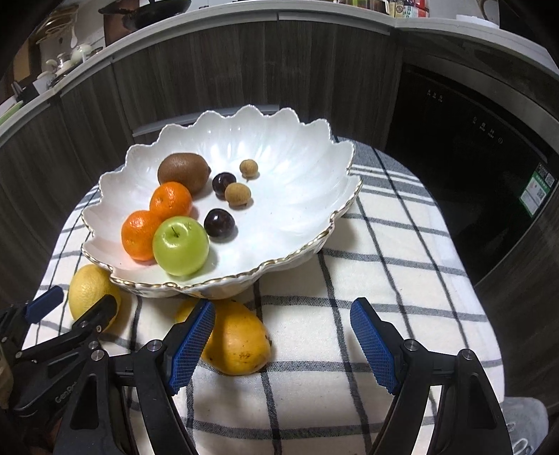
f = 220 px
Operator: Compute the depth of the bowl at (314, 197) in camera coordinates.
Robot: Depth: 21.9 centimeters.
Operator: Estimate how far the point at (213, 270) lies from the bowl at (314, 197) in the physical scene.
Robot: 12.2 centimeters
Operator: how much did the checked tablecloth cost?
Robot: can't tell from the photo
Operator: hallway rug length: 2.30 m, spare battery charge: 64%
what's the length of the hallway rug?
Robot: 2.30 m
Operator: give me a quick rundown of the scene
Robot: A round table with a white and dark checked cloth holds a scalloped white bowl with fruit and small round items in it. Two yellowish fruits sit on the cloth outside the bowl, and black gripper parts with blue pads reach in from the bottom. Dark wood-look cabinets with a pale countertop curve around behind the table.
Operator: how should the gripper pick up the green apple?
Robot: Close gently around its sides and lift straight up so it doesn't bruise or knock the fruit next to it.
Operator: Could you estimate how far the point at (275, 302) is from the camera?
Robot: It's about 16.8 centimeters away.
